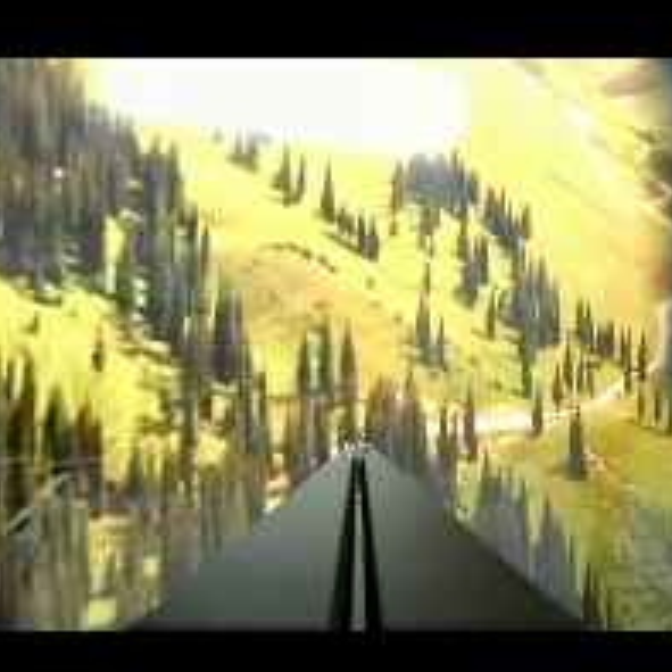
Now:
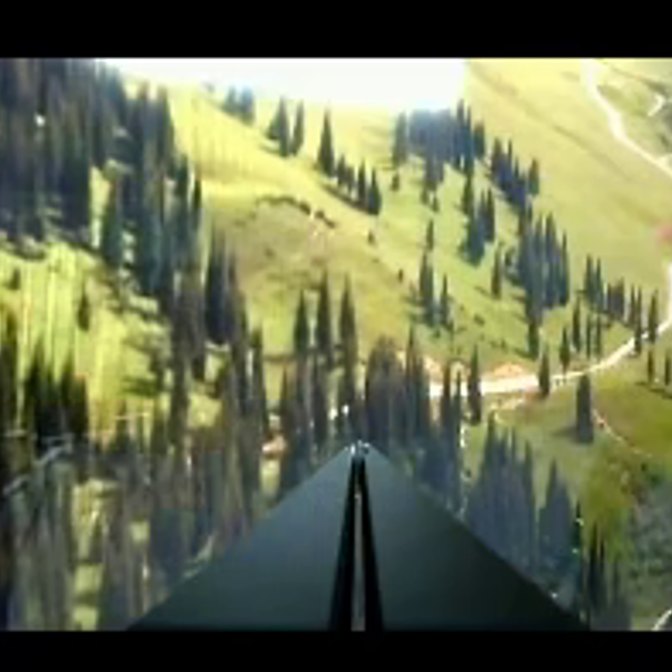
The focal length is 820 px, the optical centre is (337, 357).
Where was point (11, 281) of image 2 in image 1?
[31, 326]
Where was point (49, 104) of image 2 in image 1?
[68, 157]
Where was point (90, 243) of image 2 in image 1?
[105, 289]
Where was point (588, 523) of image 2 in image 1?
[581, 558]
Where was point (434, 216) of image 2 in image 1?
[431, 261]
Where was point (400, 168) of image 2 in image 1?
[398, 215]
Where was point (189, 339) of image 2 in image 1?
[197, 380]
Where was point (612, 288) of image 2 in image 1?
[602, 329]
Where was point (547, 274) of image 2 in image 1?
[539, 316]
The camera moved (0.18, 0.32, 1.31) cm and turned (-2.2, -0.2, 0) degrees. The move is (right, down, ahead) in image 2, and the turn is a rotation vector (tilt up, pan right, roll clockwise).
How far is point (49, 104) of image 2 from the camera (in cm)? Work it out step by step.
In image 1: (68, 157)
Lens distortion: small
Without the rotation = (68, 157) rotated by (2.2, 0.2, 0) degrees = (68, 124)
Disparity in y = 124 − 104 = 20 px
Pixels from centre = 124 − 357 = -233 px
Depth = (focal length × move down − pixels from centre × move ahead) ÷ disparity = (820 × 0.32 − (-233) × 1.31) ÷ 20 = (262.4 − (-305.23)) ÷ 20 = 567.63 ÷ 20 = 28.4 cm
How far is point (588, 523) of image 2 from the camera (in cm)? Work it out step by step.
In image 1: (581, 558)
Lens distortion: small
Without the rotation = (581, 558) rotated by (2.2, 0.2, 0) degrees = (582, 525)
Disparity in x = 582 − 588 = -6 px, too small to triangulate
Estimated depth ≈ 36.7 cm
